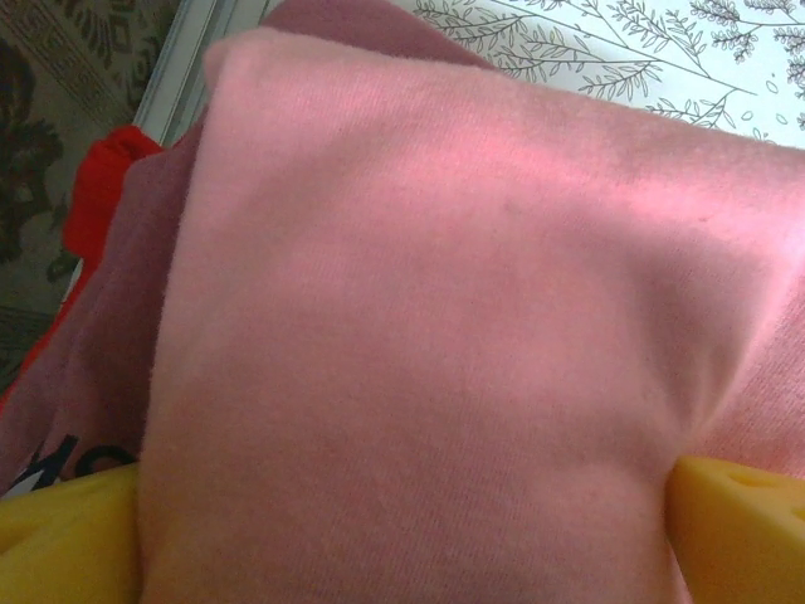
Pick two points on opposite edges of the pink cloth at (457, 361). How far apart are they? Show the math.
Real span ~ 10.0 cm
Edges: (162, 308), (717, 409)
Apparent span = sqrt((717 - 162)**2 + (409 - 308)**2) = 564 px
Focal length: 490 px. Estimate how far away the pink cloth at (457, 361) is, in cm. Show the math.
Distance from the camera = focal length * real span / apparent span = 490 * 10.0 / 564 = 8.7 cm
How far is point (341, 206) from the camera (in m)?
0.08
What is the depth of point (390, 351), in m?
0.08
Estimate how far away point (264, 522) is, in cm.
7.3
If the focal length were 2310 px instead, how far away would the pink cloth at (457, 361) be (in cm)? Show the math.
Distance from the camera = focal length * real span / apparent span = 2310 * 10.0 / 564 = 41.0 cm
